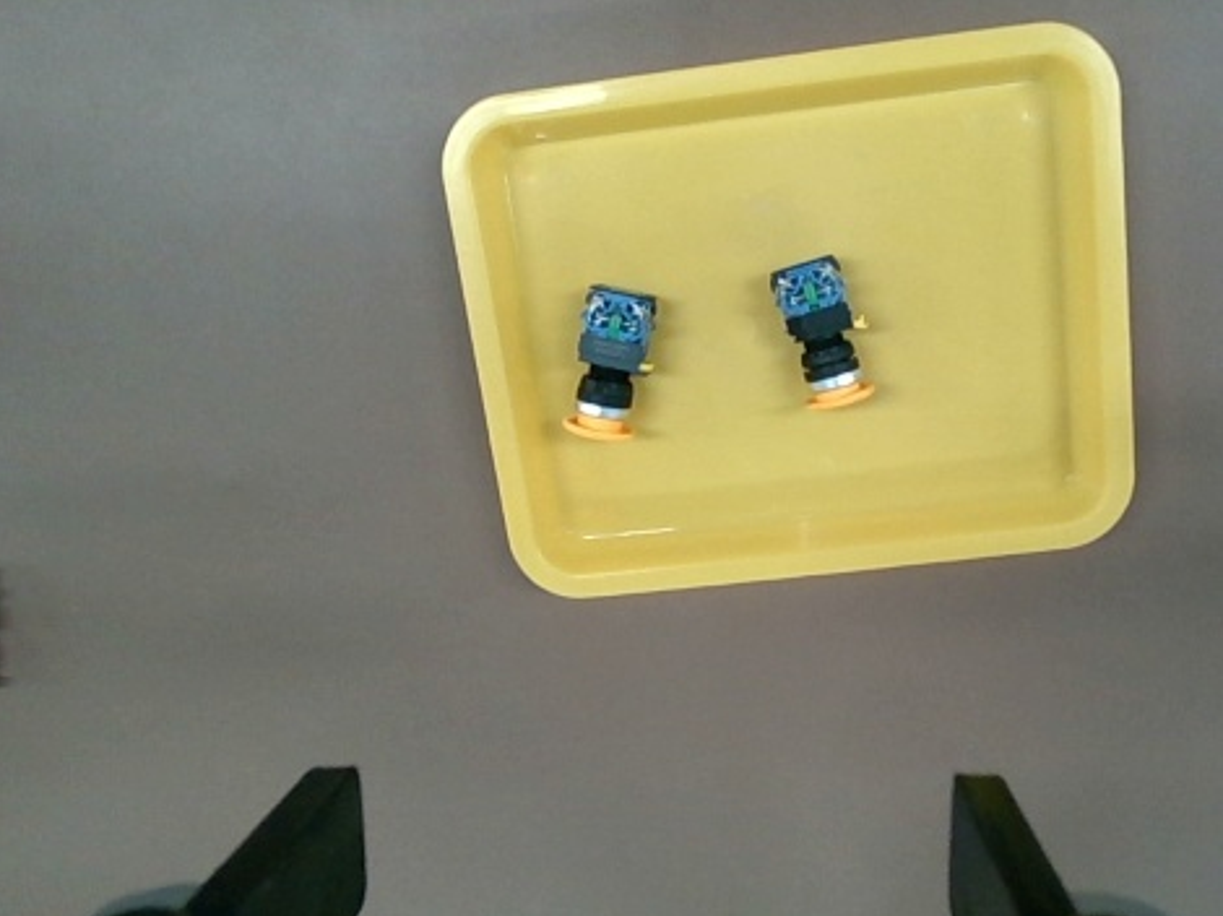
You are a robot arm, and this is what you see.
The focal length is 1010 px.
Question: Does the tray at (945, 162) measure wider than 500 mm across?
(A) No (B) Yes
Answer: (A) No

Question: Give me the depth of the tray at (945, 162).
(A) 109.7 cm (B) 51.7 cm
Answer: (B) 51.7 cm

